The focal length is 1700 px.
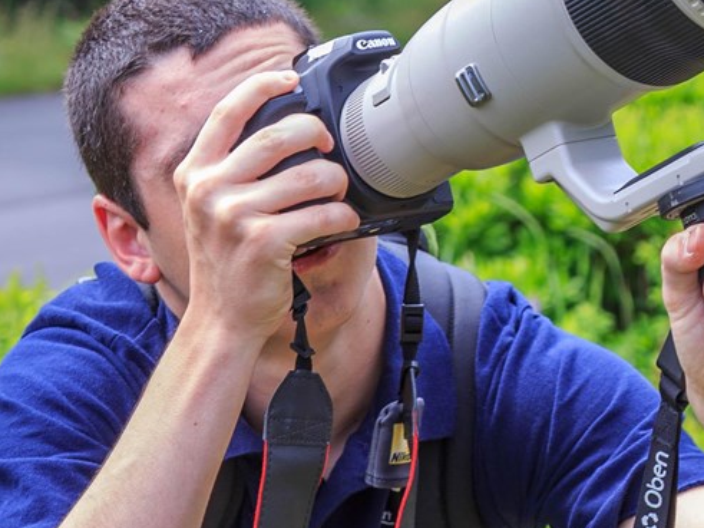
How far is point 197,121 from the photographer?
1.87 meters

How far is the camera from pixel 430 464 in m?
1.99

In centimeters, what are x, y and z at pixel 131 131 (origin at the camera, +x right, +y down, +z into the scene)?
(-25, -15, 192)

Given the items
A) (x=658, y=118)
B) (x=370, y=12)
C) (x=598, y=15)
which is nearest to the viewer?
(x=598, y=15)

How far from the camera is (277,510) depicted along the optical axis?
1.75 meters

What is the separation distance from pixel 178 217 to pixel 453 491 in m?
0.46

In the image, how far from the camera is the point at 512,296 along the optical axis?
2.19m

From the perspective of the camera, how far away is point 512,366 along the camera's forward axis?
2058 mm

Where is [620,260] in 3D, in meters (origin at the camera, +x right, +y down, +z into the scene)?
(0.65, -0.01, 4.09)

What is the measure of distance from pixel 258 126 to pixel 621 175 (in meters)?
0.37

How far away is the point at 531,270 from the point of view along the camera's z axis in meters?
3.69

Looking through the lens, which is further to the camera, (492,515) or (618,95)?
(492,515)

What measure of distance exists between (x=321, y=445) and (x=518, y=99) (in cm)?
42

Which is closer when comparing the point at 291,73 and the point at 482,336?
the point at 291,73

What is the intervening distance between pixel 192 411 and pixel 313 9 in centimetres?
1905

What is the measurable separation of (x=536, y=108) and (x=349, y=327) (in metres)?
0.48

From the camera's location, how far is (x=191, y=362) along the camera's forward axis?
1.65 meters

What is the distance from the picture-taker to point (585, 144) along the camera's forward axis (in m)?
1.62

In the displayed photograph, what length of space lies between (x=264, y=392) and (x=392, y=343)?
0.18m

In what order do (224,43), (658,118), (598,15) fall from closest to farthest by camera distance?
(598,15), (224,43), (658,118)

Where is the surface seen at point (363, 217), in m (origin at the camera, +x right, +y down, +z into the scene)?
(0.01, -0.05, 1.74)

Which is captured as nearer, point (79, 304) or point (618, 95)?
point (618, 95)

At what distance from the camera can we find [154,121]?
1890 mm
